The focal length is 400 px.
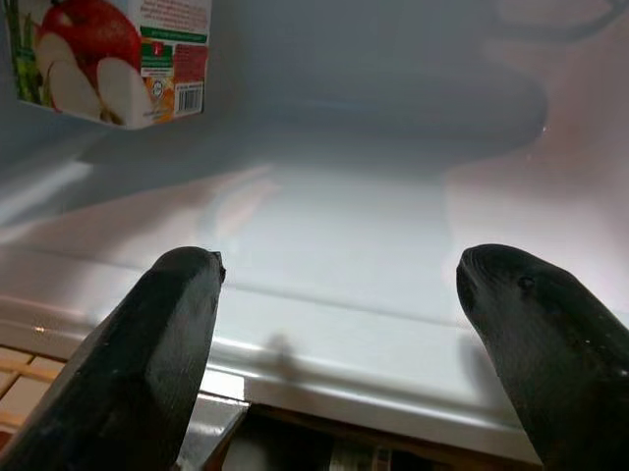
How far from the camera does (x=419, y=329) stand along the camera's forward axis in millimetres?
142

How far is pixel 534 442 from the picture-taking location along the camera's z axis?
7.7 centimetres

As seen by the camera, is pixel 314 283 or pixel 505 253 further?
pixel 314 283

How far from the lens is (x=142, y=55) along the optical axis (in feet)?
0.64

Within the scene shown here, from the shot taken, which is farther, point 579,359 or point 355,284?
point 355,284

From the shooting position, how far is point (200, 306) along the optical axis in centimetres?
8.4

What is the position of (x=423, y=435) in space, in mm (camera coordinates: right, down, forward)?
(36, 67, 126)

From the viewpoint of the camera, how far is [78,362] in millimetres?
61

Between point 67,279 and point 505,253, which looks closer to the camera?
point 505,253

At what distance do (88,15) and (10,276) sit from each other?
0.410 ft

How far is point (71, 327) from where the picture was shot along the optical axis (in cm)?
14.8

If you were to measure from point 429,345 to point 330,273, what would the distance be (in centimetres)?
5.0

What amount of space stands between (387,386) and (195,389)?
0.230 ft

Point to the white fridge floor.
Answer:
[334, 236]

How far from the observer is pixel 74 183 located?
0.724 feet

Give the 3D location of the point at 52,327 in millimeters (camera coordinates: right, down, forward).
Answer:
(-98, 37, 149)

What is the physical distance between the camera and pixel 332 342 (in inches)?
5.50

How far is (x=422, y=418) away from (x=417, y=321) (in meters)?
0.03
